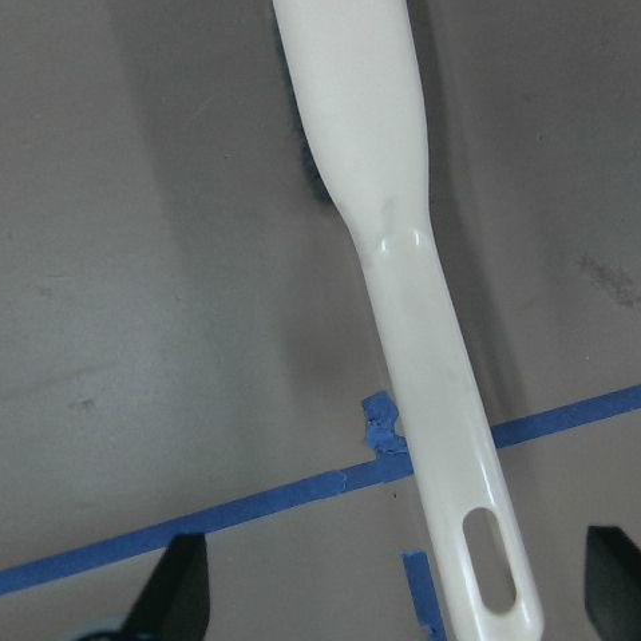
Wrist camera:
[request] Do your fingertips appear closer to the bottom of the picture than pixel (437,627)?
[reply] no
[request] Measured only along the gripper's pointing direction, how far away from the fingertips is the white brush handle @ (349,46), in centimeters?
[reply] 2.9
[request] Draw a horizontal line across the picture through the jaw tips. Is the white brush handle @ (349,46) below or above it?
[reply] above
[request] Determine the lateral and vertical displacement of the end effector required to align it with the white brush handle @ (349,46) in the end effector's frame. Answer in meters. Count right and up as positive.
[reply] [-0.011, 0.132]
